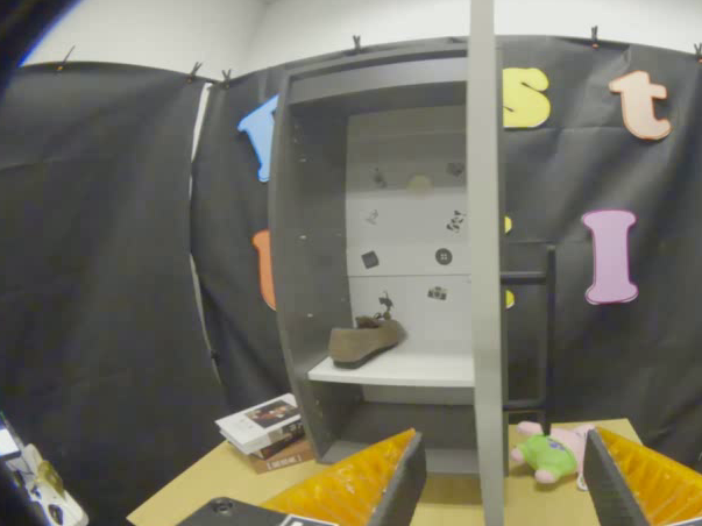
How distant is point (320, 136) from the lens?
0.900ft

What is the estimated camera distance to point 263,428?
303 millimetres

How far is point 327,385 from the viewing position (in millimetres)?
272

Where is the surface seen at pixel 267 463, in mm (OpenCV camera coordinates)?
(-93, 195, 296)

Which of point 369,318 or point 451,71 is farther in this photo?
point 369,318

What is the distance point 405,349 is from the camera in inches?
11.24

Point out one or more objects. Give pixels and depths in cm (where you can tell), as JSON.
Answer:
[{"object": "open cabinet door", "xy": [484, 250]}, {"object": "shoe cabinet", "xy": [304, 250], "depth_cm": 26.2}]

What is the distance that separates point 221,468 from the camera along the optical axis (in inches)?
11.97

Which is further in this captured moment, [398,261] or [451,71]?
[398,261]

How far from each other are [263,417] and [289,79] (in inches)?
12.25

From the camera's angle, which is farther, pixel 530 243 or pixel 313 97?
pixel 530 243

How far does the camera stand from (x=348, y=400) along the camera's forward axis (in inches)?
11.83

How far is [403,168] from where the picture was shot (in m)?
0.291

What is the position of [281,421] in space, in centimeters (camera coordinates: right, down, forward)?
(-7.4, 15.6, 31.5)

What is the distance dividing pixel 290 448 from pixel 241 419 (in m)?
0.055

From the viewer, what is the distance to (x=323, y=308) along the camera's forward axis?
27.6 centimetres

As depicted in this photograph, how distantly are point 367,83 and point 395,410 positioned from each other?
28.6 centimetres

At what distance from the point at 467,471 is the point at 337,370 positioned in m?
0.115
